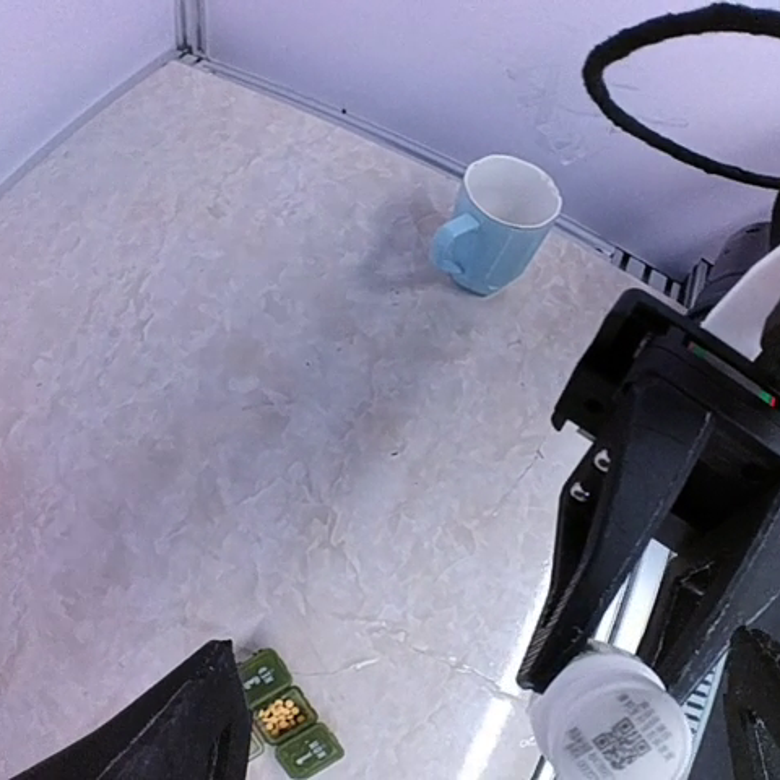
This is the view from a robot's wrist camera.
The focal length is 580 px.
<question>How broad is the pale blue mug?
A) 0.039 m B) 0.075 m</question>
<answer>B) 0.075 m</answer>
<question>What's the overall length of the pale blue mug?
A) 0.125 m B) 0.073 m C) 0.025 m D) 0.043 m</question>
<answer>A) 0.125 m</answer>
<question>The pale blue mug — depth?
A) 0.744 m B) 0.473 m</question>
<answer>B) 0.473 m</answer>
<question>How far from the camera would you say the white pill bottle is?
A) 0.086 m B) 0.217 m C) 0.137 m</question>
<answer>A) 0.086 m</answer>
